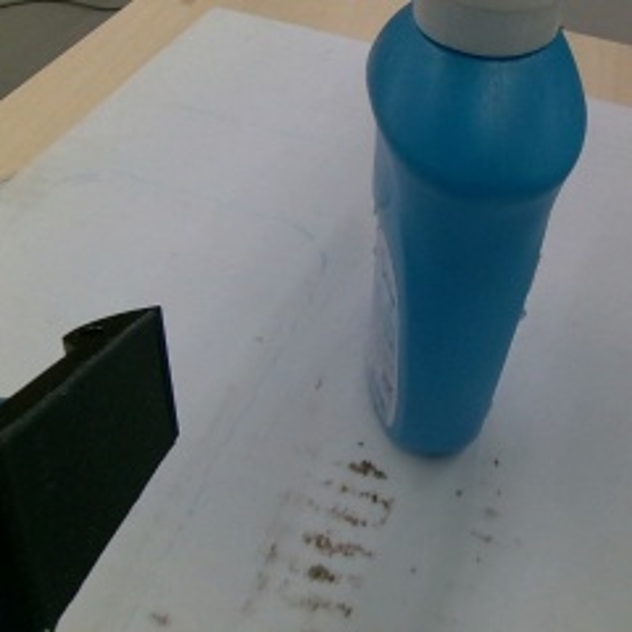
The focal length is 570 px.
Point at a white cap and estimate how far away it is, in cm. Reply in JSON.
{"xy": [483, 27], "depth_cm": 11.6}
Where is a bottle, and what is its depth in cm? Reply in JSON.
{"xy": [472, 72], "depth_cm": 12.1}
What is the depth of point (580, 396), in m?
0.27
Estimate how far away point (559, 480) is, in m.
0.25
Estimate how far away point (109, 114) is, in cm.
37.4
